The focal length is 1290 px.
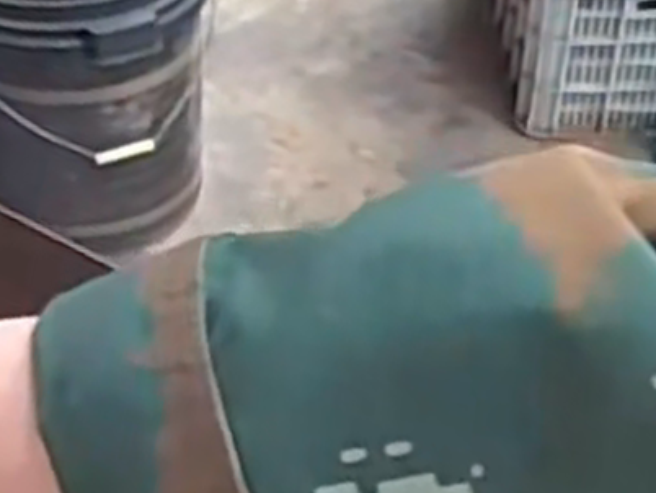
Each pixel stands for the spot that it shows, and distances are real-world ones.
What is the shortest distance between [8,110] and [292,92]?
60.3 centimetres

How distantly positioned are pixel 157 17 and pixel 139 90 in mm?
109

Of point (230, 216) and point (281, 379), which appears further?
point (230, 216)

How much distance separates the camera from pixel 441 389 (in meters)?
0.205

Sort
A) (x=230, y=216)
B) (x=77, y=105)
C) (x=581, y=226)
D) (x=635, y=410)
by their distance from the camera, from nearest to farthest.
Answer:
1. (x=635, y=410)
2. (x=581, y=226)
3. (x=77, y=105)
4. (x=230, y=216)

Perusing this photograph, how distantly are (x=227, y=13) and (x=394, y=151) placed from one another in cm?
51.0

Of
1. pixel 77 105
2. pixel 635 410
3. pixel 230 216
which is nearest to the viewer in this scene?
pixel 635 410

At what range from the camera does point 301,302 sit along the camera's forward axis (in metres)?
0.216

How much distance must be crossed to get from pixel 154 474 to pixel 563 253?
76mm

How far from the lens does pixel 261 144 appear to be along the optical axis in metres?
2.084

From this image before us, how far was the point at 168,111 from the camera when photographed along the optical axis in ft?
5.665

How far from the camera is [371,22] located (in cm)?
239.3

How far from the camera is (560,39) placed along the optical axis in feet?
6.409

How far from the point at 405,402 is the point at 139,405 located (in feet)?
0.148

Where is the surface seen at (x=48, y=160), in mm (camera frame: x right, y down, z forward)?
(-386, -119, 1753)

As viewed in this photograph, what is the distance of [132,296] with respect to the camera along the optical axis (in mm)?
228

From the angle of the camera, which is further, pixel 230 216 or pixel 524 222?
pixel 230 216

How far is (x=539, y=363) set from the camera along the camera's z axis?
0.200 metres

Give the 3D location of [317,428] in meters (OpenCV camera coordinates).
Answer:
(-0.002, 0.029, 0.209)

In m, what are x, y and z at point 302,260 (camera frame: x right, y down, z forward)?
(-0.004, 0.002, 0.221)

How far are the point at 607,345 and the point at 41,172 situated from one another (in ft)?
5.376

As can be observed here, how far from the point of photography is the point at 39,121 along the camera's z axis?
1.682m

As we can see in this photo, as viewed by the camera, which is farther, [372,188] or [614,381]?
[372,188]
